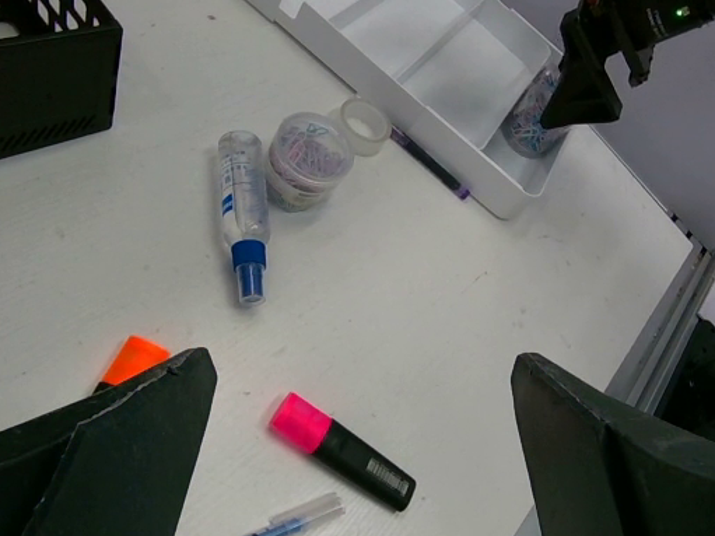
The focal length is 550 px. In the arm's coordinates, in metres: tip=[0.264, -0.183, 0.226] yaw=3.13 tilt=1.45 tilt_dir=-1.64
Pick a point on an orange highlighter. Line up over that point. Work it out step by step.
Orange highlighter: at (140, 353)
Spot straight below the gripper: (203, 502)
Offset right in the picture ≈ -0.053 m
Offset up in the picture ≈ 0.073 m
Picture right, in the arm's axes = (cos(yaw), sin(yaw)) = (cos(3.13), sin(3.13)) = (-1.000, 0.012)
Picture up, in the arm's axes = (-sin(yaw), cos(yaw)) = (-0.012, -1.000)
Move = offset right · picture right + offset up · picture up = -0.053 · (-1.000, 0.012) + 0.073 · (-0.012, -1.000) = (0.052, -0.074) m
New position = tip + move = (0.264, -0.183) + (0.052, -0.074) = (0.316, -0.257) m
Distance to move = √(0.052² + (-0.074)²) = 0.090 m
Lined up before moving (within 0.02 m)? 0.090 ≥ 0.02, so no
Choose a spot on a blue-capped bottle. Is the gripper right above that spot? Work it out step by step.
Blue-capped bottle: at (242, 184)
Spot straight below the gripper: (203, 502)
Offset right in the picture ≈ -0.016 m, after correcting for the viewing angle (in raw pixels, the point is right of the landing spot)
Offset up in the picture ≈ 0.203 m
Picture right, in the arm's axes = (cos(yaw), sin(yaw)) = (cos(3.13), sin(3.13)) = (-1.000, 0.012)
Picture up, in the arm's axes = (-sin(yaw), cos(yaw)) = (-0.012, -1.000)
Move = offset right · picture right + offset up · picture up = -0.016 · (-1.000, 0.012) + 0.203 · (-0.012, -1.000) = (0.014, -0.203) m
New position = tip + move = (0.264, -0.183) + (0.014, -0.203) = (0.278, -0.386) m
Distance to move = √(0.014² + (-0.203)²) = 0.203 m
Lined up (within 0.02 m)? 0.203 ≥ 0.02, so no
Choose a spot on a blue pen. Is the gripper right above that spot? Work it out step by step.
Blue pen: at (326, 507)
Spot straight below the gripper: (203, 502)
Offset right in the picture ≈ 0.074 m
Offset up in the picture ≈ 0.005 m
Picture right, in the arm's axes = (cos(yaw), sin(yaw)) = (cos(3.13), sin(3.13)) = (-1.000, 0.012)
Picture up, in the arm's axes = (-sin(yaw), cos(yaw)) = (-0.012, -1.000)
Move = offset right · picture right + offset up · picture up = 0.074 · (-1.000, 0.012) + 0.005 · (-0.012, -1.000) = (-0.074, -0.004) m
New position = tip + move = (0.264, -0.183) + (-0.074, -0.004) = (0.190, -0.187) m
Distance to move = √((-0.074)² + (-0.004)²) = 0.074 m
Lined up (within 0.02 m)? 0.074 ≥ 0.02, so no
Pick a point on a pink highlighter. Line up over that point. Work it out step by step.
Pink highlighter: at (298, 421)
Spot straight below the gripper: (203, 502)
Offset right in the picture ≈ 0.045 m
Offset up in the picture ≈ 0.051 m
Picture right, in the arm's axes = (cos(yaw), sin(yaw)) = (cos(3.13), sin(3.13)) = (-1.000, 0.012)
Picture up, in the arm's axes = (-sin(yaw), cos(yaw)) = (-0.012, -1.000)
Move = offset right · picture right + offset up · picture up = 0.045 · (-1.000, 0.012) + 0.051 · (-0.012, -1.000) = (-0.046, -0.050) m
New position = tip + move = (0.264, -0.183) + (-0.046, -0.050) = (0.218, -0.233) m
Distance to move = √((-0.046)² + (-0.050)²) = 0.068 m
Lined up before moving (within 0.02 m)? 0.068 ≥ 0.02, so no
